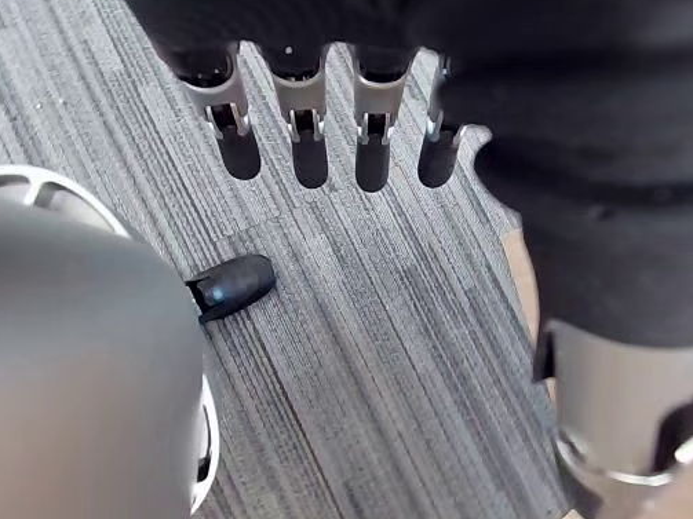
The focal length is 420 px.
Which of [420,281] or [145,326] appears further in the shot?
[420,281]

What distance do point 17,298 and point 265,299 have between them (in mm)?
451

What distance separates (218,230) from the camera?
585 mm

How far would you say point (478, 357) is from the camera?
2.106 feet

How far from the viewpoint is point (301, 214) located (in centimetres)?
61.8

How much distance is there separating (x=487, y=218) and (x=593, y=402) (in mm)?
661

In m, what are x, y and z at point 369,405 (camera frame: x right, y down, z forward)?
(0.034, 0.206, 0.592)

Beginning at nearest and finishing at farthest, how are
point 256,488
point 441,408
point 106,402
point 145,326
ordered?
1. point 106,402
2. point 145,326
3. point 256,488
4. point 441,408

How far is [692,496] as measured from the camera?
0.417 m

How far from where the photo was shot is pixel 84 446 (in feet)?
0.446

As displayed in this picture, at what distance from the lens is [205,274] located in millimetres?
543

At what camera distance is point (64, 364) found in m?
0.138

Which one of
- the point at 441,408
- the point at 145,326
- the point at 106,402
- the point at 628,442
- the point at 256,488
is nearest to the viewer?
the point at 628,442

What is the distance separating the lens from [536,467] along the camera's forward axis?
0.632m

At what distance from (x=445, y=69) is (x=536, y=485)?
0.729 meters

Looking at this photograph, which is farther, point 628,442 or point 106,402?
point 106,402

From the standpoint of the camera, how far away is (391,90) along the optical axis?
0.431ft

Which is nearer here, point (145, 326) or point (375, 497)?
point (145, 326)

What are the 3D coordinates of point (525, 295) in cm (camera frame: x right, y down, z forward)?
(26.3, 5.2, 60.6)

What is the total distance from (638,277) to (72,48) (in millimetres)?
730

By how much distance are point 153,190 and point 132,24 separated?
0.817 ft

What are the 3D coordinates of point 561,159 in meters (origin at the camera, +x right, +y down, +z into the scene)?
(0.025, -0.012, 0.048)

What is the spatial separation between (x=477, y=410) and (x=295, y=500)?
0.944ft
